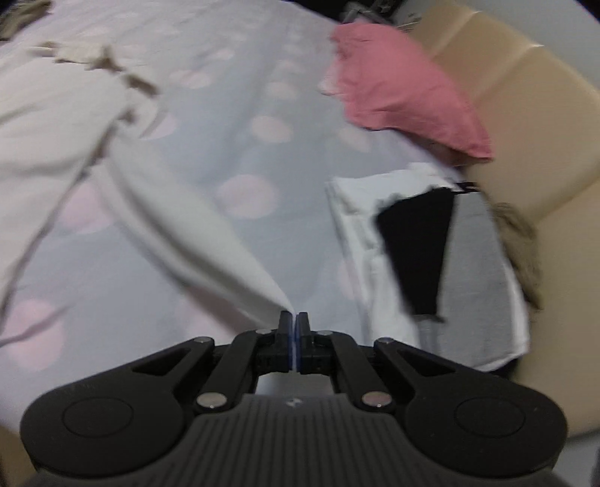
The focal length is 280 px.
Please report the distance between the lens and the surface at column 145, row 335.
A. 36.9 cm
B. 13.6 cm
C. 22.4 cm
C

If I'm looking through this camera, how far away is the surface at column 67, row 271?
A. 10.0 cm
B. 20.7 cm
B

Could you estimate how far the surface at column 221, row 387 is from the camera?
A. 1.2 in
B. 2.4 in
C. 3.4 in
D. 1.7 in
B

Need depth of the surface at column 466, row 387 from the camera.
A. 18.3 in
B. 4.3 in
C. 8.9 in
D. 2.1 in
D

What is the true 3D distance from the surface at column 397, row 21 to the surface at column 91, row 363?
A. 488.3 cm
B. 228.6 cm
B

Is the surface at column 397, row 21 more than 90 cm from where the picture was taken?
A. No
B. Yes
B

